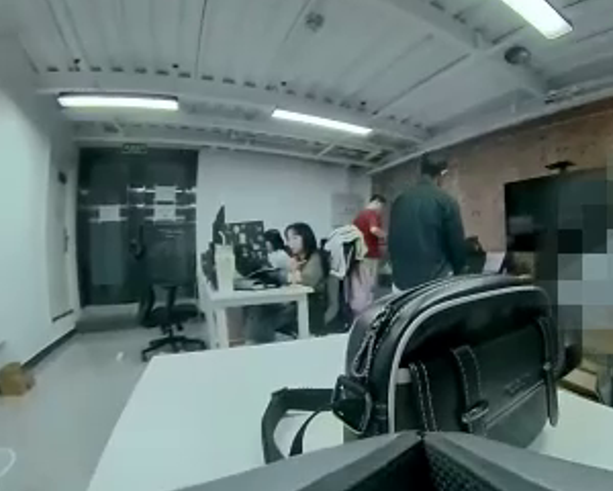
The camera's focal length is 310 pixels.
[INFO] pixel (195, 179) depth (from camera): 185.1 inches
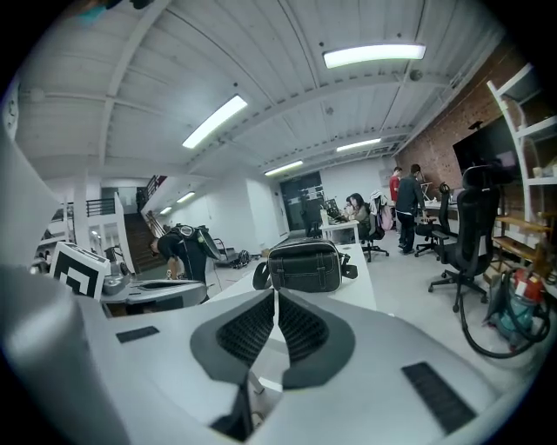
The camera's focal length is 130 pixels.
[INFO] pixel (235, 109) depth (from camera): 48.9 inches
